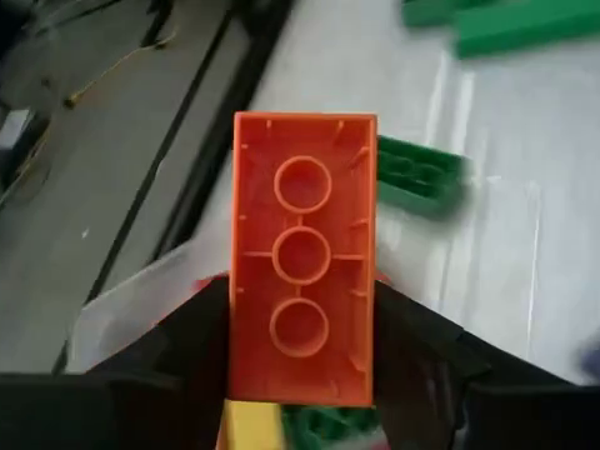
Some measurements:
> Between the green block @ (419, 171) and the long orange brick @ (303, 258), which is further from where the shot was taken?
the green block
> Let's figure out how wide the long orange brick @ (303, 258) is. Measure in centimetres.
approximately 3 centimetres
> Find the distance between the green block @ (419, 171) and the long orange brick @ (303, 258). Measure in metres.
approximately 0.17 metres
